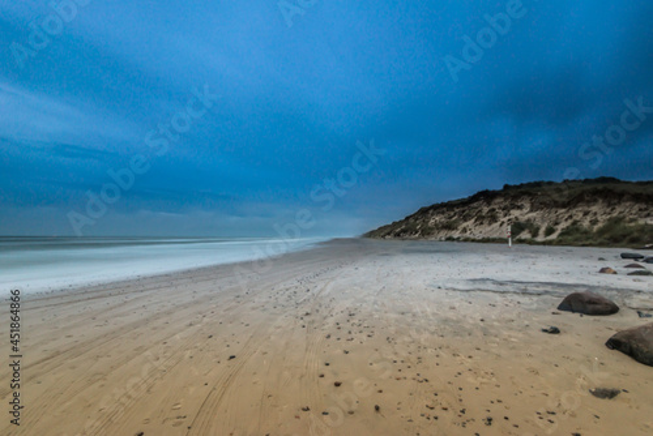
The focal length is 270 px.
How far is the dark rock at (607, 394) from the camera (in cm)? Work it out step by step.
Edge pixels: (589, 390), (621, 392)
Physical size ≈ 35.1 cm
Size in pixels = sqrt((621 - 589)^2 + (392 - 390)^2) = 32 px
Depth = focal length * physical size / size in pixels = 270 * 35.1 / 32 = 296.2 cm
